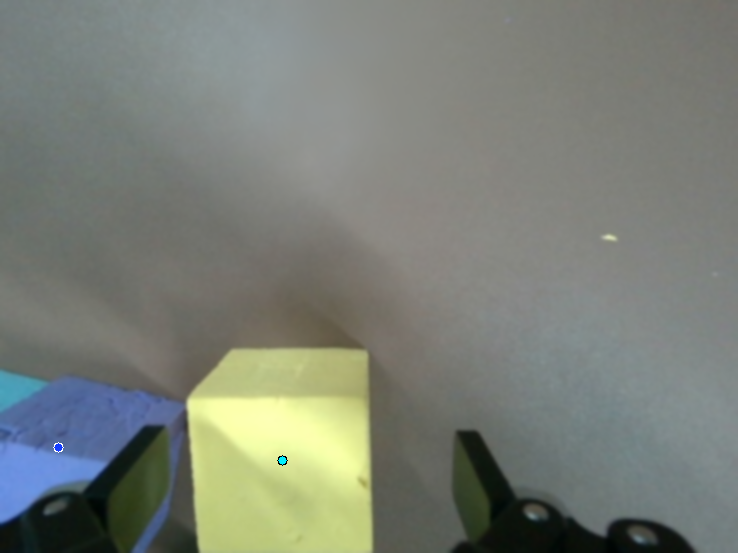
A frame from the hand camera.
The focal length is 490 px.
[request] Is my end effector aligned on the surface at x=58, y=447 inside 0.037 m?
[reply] No
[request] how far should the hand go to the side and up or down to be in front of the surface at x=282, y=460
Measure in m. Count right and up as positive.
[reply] [-0.010, -0.002]
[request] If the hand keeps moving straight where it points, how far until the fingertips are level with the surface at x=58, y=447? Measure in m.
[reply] 0.009
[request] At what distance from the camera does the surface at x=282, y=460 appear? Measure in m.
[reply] 0.164
